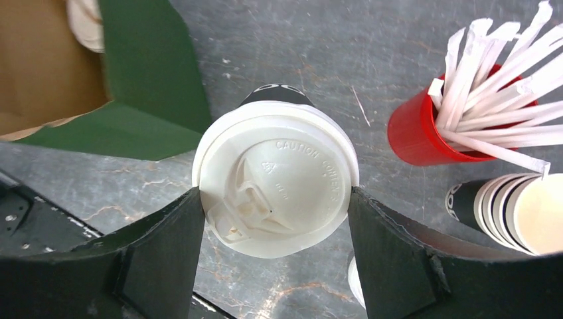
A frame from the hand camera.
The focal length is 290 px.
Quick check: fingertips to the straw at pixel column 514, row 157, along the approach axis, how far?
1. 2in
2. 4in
2.
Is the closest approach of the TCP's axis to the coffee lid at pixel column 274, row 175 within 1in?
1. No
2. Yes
2.
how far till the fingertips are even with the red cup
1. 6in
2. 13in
1.
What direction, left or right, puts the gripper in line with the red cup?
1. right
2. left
1.
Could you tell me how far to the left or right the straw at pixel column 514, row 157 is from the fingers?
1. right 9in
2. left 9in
1.
